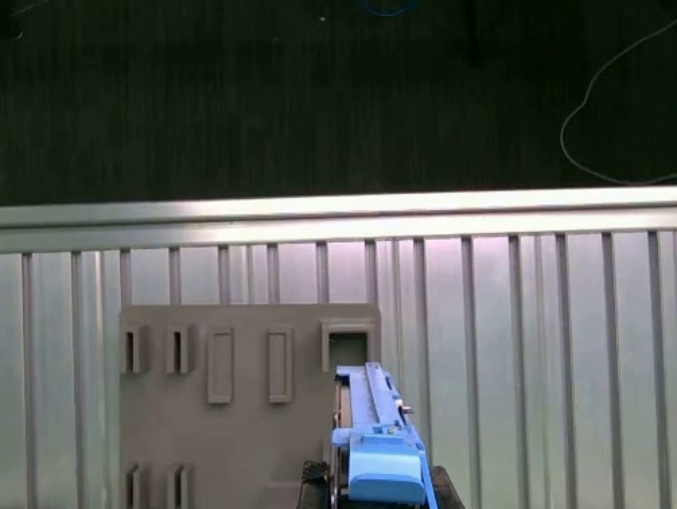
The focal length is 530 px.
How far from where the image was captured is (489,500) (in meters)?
0.43

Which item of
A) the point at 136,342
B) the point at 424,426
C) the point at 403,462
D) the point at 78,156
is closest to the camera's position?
the point at 403,462

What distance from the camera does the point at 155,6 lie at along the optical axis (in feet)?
4.16

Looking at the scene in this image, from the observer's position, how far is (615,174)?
1.29m

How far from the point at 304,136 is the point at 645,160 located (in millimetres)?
838

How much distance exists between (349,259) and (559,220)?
178 mm

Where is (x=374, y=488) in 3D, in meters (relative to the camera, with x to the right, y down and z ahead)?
(0.008, 0.050, 0.114)

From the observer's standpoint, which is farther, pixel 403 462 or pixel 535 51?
pixel 535 51

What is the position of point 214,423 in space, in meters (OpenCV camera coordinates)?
(-0.098, 0.134, 0.420)

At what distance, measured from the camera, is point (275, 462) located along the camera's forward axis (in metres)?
0.42

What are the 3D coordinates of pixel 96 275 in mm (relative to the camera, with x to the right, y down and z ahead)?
(-195, 17, 428)

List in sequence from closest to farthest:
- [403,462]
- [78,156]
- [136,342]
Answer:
[403,462] → [136,342] → [78,156]

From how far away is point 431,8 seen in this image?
4.228 feet

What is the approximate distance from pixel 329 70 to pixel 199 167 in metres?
0.39

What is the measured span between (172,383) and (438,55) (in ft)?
3.63

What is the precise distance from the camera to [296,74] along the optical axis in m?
1.27

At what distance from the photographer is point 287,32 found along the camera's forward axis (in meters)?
1.28

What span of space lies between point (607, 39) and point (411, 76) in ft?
1.65

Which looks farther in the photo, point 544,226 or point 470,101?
point 470,101

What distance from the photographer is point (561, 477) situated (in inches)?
17.09

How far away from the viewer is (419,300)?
17.26 inches

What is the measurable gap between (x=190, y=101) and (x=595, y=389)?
1.11m

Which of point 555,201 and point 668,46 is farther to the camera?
point 668,46
